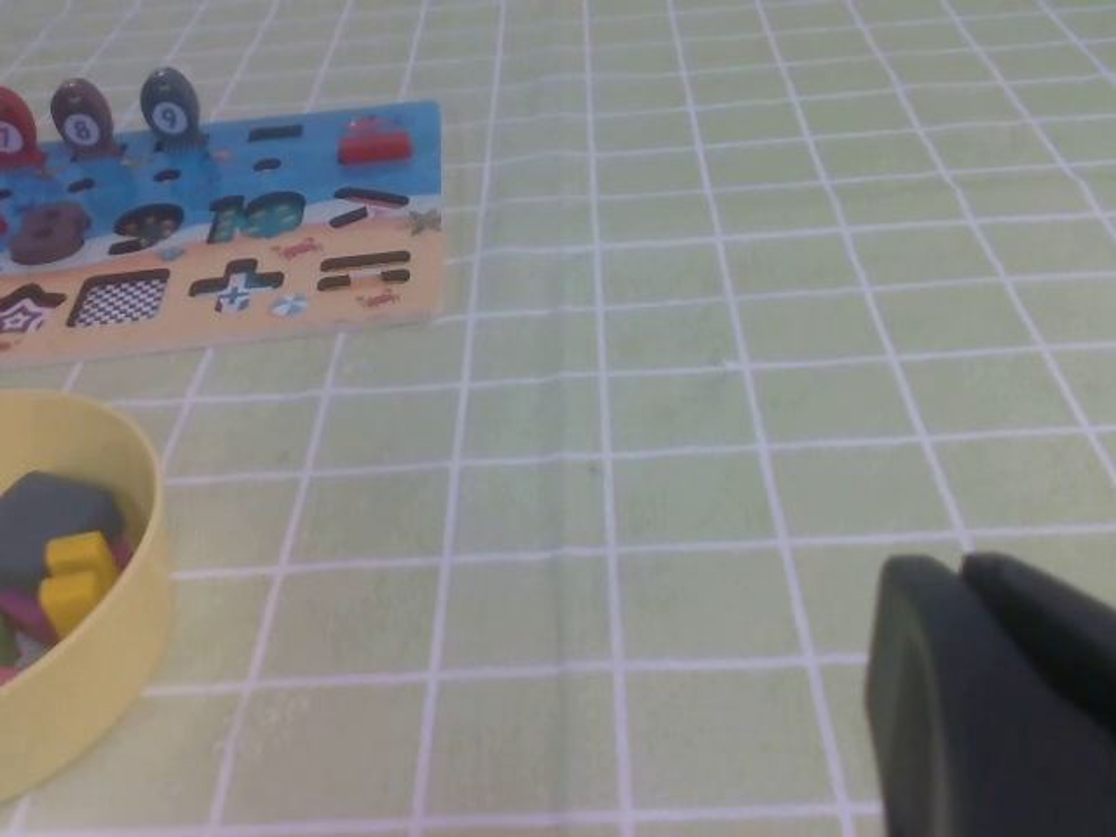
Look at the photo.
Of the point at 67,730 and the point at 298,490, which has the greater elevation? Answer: The point at 67,730
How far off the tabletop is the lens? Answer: 22.9 cm
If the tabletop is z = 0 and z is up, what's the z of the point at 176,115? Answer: 2.3 cm
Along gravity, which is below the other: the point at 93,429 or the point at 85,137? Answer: The point at 85,137
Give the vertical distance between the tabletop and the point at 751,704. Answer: 0.0 cm
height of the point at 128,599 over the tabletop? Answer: 4.3 cm
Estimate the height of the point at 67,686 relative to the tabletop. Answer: 3.5 cm
